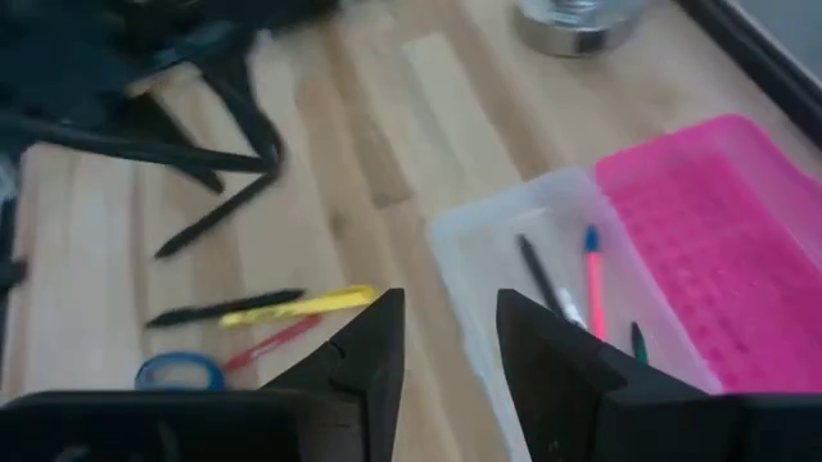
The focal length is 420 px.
Ignoring sideways offset, the pink highlighter is ahead of the fingertips along the approach axis by 8.1 inches.
The lateral shift required before the jaws line up with the pink highlighter is 5.1 inches to the right.
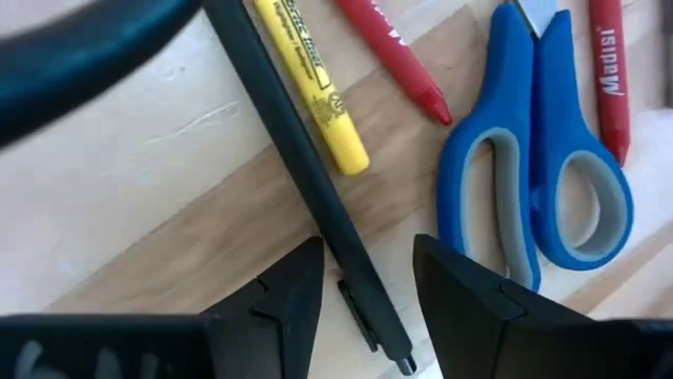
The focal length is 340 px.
Ignoring sideways offset, the red crayon near column 389, row 46 is ahead of the fingertips along the approach axis by 0.5 inches.
The lateral shift required before the jaws line up with the yellow pen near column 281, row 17 is 1.0 inches to the left.
